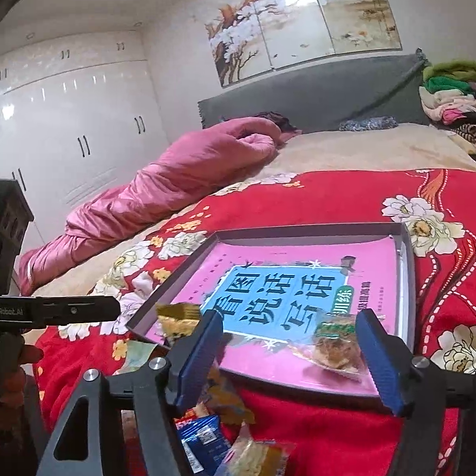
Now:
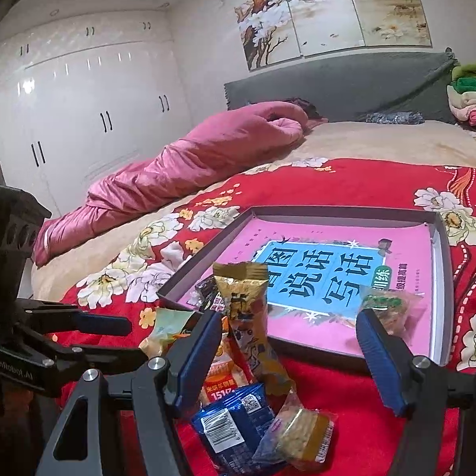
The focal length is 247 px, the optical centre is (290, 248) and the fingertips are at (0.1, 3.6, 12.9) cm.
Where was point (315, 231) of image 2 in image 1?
[278, 252]
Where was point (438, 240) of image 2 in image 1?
[404, 253]
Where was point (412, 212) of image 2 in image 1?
[377, 225]
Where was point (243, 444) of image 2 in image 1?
[202, 472]
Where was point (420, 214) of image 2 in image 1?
[384, 227]
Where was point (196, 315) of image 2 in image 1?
[160, 348]
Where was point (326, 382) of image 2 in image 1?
[281, 413]
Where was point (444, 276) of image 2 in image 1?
[408, 292]
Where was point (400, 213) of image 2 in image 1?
[365, 226]
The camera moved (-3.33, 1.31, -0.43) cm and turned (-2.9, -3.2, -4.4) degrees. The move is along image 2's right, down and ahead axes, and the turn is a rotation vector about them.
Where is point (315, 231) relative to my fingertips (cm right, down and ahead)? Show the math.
Same point in image 1: (278, 252)
Lens distortion: small
Corrected for the turn = (278, 252) rotated by (2.9, 3.2, 4.4) degrees = (292, 239)
Shift in x = 292 - 315 = -23 px
Pixels from centre = 292 - 290 = 2 px
Depth = (focal length * move right - pixels from centre * move ahead) / shift = (247 * (-3.33) - 2 * (-0.43)) / (-23) = (-822.51 - (-0.86)) / (-23) = -821.65 / (-23) = 35.7 cm
Right of the camera = (x - centre x) * depth / focal length = (315 - 290) * 35.7 / 247 = 3.6 cm
Down from the camera = (y - centre y) * depth / focal length = (231 - 248) * 35.7 / 247 = -2.5 cm
Offset = (right, down, depth) - fingertips = (3.6, -2.5, 35.7) - (0.1, 3.6, 12.9) = (3.5, -6.1, 22.8) cm
If I closed now, would that point be between the fingertips? no
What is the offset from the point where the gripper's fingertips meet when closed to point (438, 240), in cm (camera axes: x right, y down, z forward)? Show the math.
Same point in image 1: (404, 253)
Lens distortion: too large to triangulate
Estimated depth: about 26.3 cm
Right of the camera: about 18.0 cm
Down from the camera: about -1.0 cm
Offset = (right, down, depth) - fingertips = (18.0, -1.0, 26.3) - (0.1, 3.6, 12.9) = (17.9, -4.6, 13.4) cm
If I closed now, would that point be between the fingertips? no
